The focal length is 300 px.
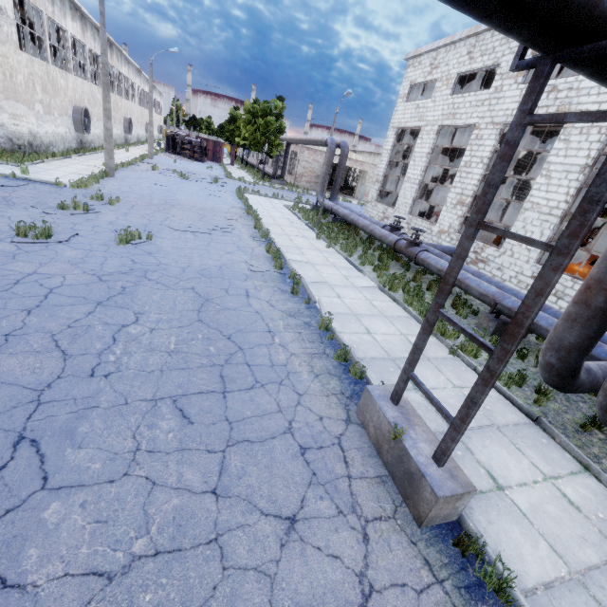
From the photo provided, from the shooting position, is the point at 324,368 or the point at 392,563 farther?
the point at 324,368

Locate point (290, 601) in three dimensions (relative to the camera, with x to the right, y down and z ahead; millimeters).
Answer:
(-114, 2664, 2711)

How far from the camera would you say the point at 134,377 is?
466 centimetres

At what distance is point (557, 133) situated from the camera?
2630cm

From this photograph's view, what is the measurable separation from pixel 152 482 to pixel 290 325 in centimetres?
426

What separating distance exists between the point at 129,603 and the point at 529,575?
13.1 ft

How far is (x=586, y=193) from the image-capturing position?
2.41 meters

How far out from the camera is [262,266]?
10.3 meters

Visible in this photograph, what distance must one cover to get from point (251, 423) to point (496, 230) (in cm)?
388

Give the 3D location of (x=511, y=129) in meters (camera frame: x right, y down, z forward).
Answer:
(2.08, -1.74, 3.03)

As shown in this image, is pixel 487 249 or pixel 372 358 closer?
pixel 372 358

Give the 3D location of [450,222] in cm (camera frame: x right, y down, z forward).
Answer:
(795, -440, 1647)

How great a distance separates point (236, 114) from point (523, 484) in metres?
91.2

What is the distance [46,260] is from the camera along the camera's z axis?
7.39m

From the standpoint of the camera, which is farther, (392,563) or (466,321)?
(466,321)

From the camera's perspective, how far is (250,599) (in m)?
2.66

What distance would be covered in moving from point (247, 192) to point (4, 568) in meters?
25.3

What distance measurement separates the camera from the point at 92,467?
3.36 m

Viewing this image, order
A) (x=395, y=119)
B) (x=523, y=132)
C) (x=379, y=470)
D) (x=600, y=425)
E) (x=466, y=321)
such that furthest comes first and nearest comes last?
(x=395, y=119), (x=466, y=321), (x=600, y=425), (x=379, y=470), (x=523, y=132)

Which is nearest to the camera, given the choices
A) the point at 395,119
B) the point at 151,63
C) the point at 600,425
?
the point at 600,425

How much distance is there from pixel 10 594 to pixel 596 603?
556cm

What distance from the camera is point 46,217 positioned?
10.0 m

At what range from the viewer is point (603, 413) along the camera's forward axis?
4516 mm
